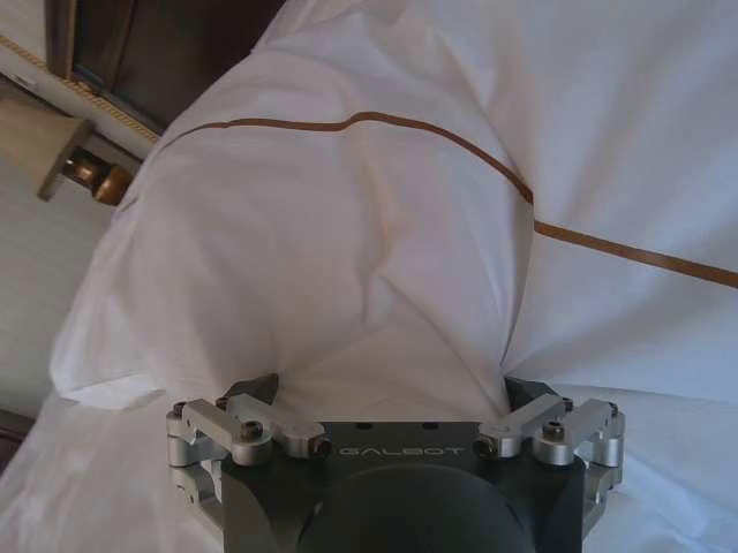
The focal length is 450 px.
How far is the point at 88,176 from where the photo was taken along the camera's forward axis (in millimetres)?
2102

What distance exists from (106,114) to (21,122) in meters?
0.34

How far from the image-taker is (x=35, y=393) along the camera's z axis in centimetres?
298.7

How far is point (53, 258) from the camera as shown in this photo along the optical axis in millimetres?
3086

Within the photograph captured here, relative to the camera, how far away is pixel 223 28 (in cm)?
117.2

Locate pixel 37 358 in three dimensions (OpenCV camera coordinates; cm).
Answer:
(-218.8, 53.9, 300.6)

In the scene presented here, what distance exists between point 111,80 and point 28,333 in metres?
2.19

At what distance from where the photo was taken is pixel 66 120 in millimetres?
2011

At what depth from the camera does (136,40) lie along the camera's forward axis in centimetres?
136.4

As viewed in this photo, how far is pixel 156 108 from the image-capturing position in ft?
5.60

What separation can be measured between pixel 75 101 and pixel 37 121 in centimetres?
17.6

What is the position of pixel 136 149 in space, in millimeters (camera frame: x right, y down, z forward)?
(-1127, -645, 2232)

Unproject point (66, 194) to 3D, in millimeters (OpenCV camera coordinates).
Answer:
(-2070, -591, 3122)

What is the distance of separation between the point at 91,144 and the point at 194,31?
4.843ft

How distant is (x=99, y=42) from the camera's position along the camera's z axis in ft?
4.73

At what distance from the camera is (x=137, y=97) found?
1.68m
